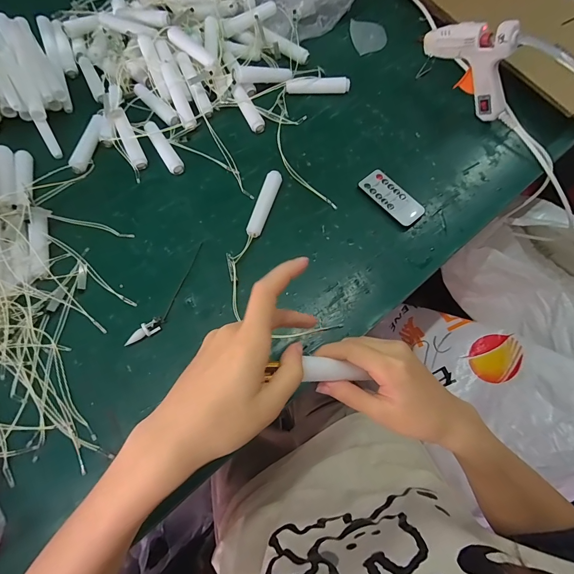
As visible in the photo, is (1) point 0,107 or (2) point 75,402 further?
(1) point 0,107

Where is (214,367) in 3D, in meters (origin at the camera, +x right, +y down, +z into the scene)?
(-0.046, 0.051, 0.216)

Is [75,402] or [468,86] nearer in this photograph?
[75,402]

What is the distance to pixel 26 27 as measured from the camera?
480mm

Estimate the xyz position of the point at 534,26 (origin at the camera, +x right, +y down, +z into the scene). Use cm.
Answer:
(39.5, -41.6, 54.0)

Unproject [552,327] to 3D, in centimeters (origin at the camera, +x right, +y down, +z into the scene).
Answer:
(44.8, 6.9, 57.3)

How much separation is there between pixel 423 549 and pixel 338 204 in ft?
1.151

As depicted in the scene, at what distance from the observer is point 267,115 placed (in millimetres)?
467

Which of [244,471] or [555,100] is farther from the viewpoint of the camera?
[244,471]

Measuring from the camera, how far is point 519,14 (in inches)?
21.75

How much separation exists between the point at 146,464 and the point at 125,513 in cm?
2.9

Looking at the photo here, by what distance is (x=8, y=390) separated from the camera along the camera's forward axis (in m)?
0.339

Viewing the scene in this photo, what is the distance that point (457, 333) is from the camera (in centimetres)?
65.1

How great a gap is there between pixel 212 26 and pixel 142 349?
45.9cm

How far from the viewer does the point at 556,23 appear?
0.519m

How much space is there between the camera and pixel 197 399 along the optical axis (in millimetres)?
207

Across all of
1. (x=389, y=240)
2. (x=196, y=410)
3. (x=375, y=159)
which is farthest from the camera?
(x=375, y=159)

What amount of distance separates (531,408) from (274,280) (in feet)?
1.642

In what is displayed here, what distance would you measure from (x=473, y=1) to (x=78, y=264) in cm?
75.8

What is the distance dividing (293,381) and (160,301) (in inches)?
8.33

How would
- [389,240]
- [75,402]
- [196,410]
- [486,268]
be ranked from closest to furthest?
[196,410] → [75,402] → [389,240] → [486,268]

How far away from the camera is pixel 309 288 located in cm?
38.6

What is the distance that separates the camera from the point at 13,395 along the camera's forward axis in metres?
0.335
